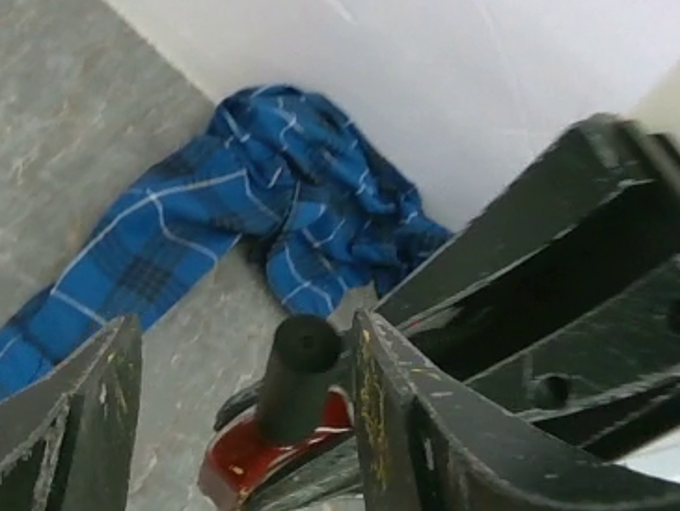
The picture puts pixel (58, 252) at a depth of 61.8 centimetres.
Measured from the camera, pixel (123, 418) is 12.6 centimetres away.
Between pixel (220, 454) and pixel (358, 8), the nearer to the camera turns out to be pixel (220, 454).
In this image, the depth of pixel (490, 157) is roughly 78.3 centimetres.
